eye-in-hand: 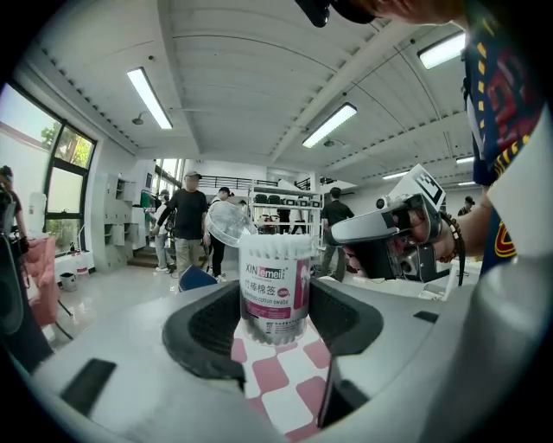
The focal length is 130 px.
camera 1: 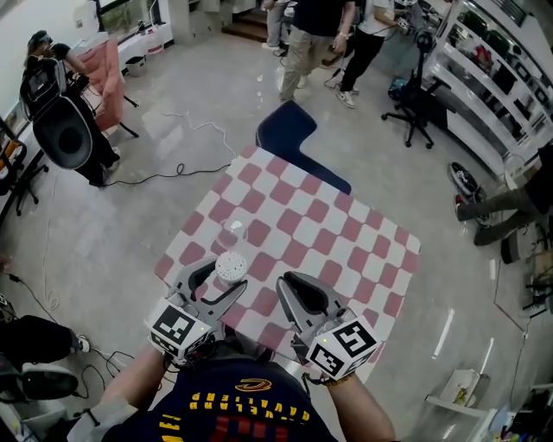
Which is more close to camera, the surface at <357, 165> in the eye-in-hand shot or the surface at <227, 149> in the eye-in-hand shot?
surface at <227, 149> in the eye-in-hand shot
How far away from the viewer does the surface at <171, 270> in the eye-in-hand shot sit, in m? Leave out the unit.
2.15
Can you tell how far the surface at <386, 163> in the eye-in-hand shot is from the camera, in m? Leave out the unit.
3.09
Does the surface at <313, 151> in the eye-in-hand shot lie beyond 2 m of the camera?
Yes.
